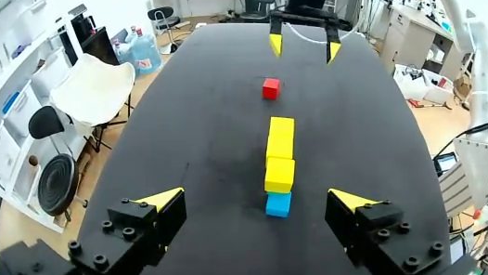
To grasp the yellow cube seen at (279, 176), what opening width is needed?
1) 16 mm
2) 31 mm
2
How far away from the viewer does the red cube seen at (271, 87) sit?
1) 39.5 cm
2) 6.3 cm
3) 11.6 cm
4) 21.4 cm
1
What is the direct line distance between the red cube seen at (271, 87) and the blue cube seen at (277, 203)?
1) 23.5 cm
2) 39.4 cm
1
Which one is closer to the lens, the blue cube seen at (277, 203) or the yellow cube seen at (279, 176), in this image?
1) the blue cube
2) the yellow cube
2
